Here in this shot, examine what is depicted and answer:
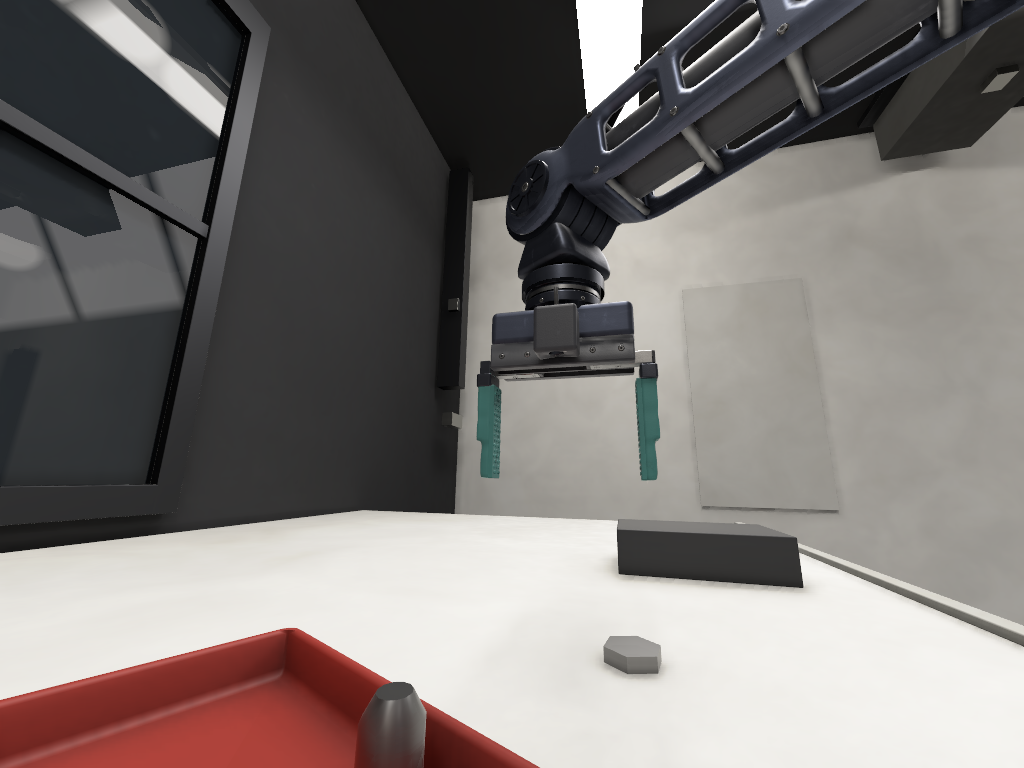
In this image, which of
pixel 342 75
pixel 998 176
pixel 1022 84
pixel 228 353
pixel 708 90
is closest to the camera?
pixel 708 90

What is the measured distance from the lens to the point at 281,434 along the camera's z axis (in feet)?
4.593

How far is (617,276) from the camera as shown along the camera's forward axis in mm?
2859

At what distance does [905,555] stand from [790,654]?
2596mm

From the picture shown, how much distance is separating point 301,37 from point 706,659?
88.70 inches

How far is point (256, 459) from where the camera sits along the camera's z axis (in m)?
1.300

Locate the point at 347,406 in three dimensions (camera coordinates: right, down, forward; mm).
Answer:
(-715, 98, 1745)

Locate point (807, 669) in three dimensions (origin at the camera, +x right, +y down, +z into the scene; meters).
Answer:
(0.243, 0.235, 0.330)

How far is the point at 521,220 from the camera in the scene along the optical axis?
337mm

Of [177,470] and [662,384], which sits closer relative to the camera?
[177,470]

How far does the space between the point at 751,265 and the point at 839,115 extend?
1023 millimetres

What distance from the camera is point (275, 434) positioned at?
1376 millimetres

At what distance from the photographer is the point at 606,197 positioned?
30.6 cm

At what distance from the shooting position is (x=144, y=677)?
24.3 cm

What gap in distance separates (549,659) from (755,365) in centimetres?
261.9

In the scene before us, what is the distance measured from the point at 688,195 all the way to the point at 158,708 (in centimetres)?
49.2

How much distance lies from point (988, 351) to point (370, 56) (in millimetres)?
3650

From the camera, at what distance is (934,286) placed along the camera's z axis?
233.5 centimetres

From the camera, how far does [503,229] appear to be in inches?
125.93

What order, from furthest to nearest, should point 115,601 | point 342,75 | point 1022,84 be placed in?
point 1022,84
point 342,75
point 115,601

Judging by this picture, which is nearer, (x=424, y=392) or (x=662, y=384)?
(x=424, y=392)

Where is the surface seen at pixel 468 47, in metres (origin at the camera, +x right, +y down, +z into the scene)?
(-0.232, -1.795, 2.141)

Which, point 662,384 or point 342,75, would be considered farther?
point 662,384
